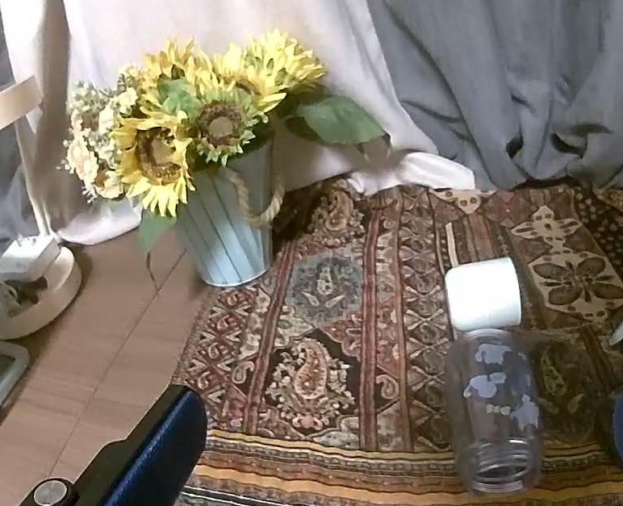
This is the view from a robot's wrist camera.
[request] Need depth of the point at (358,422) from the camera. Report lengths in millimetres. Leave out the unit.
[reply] 401
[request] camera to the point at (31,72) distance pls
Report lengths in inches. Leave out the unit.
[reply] 24.2
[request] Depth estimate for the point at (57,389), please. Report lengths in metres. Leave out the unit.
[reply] 0.489
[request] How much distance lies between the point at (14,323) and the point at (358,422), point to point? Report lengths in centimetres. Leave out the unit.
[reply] 45.5
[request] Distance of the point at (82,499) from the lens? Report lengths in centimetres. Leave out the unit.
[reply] 7.2
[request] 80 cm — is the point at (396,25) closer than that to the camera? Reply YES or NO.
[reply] YES.
